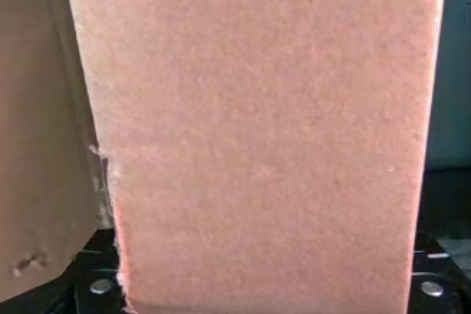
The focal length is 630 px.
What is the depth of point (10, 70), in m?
0.318
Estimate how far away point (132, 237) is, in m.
0.114
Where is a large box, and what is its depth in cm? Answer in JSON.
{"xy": [286, 52], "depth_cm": 9.5}
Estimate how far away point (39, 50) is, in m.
0.340
